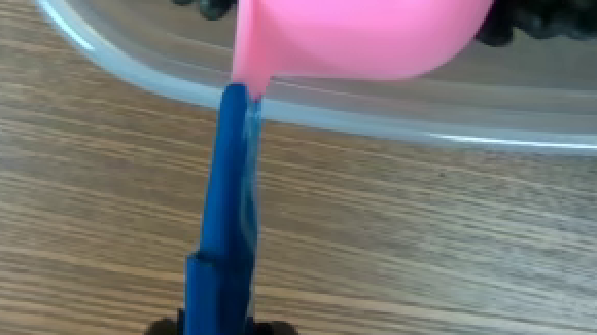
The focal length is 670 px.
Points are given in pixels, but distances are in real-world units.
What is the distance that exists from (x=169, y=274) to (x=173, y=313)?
18mm

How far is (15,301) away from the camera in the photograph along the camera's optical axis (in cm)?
24.3

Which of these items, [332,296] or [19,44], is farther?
[332,296]

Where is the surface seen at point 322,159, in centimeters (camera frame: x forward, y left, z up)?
(21.5, -0.7, 0.3)

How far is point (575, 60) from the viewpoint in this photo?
0.20 metres

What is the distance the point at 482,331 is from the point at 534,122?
0.14 m

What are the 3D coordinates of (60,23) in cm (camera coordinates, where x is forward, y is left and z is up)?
(11.4, 4.3, 2.6)

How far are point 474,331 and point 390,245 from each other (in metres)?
0.05

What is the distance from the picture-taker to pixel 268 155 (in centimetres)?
21.4

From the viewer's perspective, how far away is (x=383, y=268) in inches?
9.31

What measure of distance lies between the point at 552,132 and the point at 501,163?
0.296 feet

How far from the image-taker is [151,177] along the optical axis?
21.8 centimetres

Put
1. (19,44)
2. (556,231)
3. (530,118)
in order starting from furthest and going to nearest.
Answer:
(556,231), (19,44), (530,118)

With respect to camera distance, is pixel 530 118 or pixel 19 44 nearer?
pixel 530 118

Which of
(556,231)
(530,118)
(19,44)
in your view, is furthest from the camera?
(556,231)

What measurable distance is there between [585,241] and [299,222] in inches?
3.68

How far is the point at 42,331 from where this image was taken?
0.25 m

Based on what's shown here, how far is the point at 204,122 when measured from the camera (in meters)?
0.21

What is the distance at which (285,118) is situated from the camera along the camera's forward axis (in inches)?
4.98

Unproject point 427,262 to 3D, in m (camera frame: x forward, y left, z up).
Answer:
(0.235, -0.043, -0.031)

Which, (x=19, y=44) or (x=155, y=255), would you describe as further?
(x=155, y=255)

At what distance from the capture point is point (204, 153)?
0.701 ft

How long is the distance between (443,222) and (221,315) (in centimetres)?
16.1
